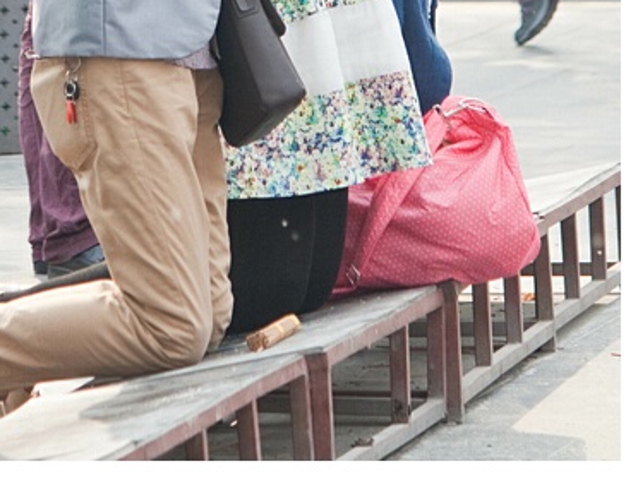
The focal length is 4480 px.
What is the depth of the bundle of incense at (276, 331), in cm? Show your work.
Opposite edges: (247, 348), (299, 320)
Actual size ≈ 8.6 cm
Size in the image = sqrt((299 - 247)^2 + (348 - 320)^2) = 59 px
Distance = focal length * actual size / size in the image = 4480 * 8.6 / 59 = 653.0 cm
